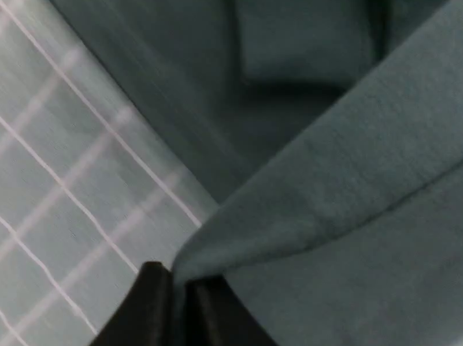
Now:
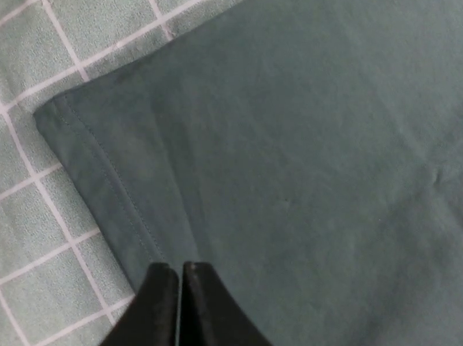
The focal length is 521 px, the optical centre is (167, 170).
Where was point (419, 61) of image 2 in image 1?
out of view
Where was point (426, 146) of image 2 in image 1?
out of view
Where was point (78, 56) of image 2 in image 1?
out of view
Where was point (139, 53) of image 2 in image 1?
out of view
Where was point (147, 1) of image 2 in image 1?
out of view
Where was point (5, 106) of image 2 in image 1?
out of view
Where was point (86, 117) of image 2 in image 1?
out of view
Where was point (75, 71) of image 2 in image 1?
out of view
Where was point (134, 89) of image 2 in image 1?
out of view
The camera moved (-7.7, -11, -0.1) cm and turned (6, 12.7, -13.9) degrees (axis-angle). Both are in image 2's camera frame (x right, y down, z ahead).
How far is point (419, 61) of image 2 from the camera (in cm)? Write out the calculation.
Match in image 1: out of view, so can't triangulate
Depth by eye ≈ 25.1 cm
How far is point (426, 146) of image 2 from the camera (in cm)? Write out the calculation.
Match in image 1: out of view, so can't triangulate
Depth by eye ≈ 25.6 cm
